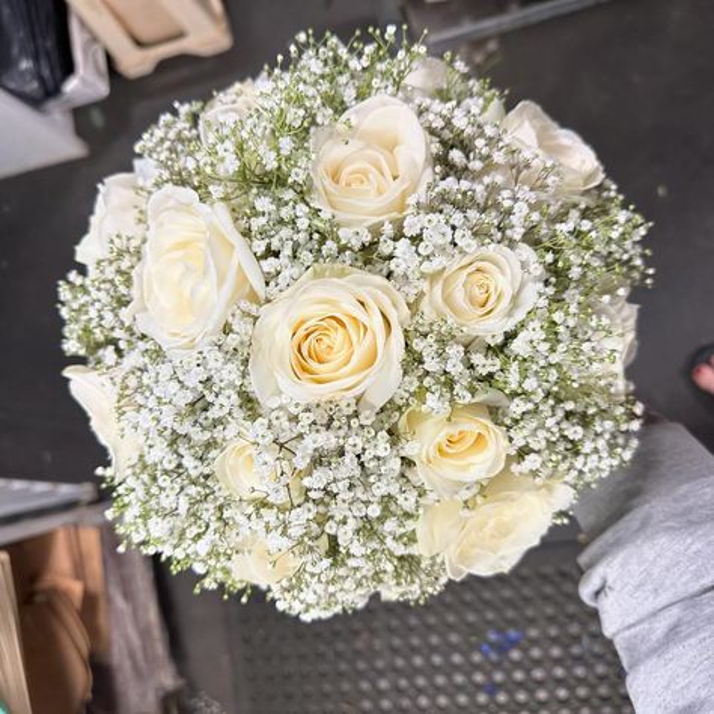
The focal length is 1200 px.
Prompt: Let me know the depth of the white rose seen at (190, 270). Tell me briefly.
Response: Measured from the camera, the white rose seen at (190, 270) is 51.6 centimeters away.

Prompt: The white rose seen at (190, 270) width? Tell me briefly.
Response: The white rose seen at (190, 270) measures 6.5 centimeters across.

